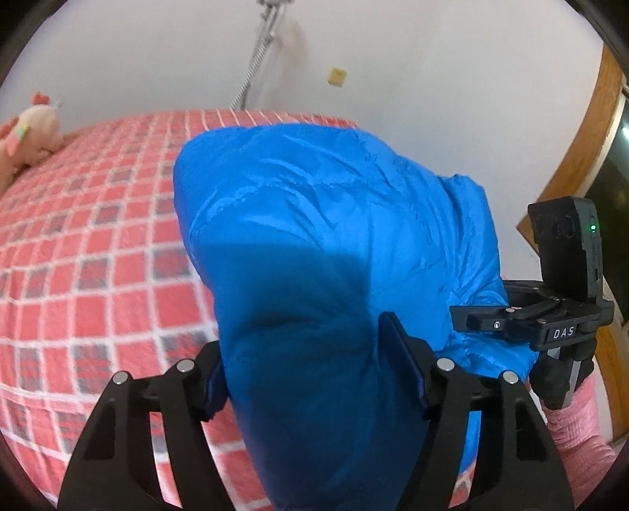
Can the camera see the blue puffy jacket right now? Yes.
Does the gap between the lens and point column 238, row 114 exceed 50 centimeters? Yes.
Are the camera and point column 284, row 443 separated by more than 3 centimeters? Yes.
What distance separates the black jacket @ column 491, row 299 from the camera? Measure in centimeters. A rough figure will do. Not found.
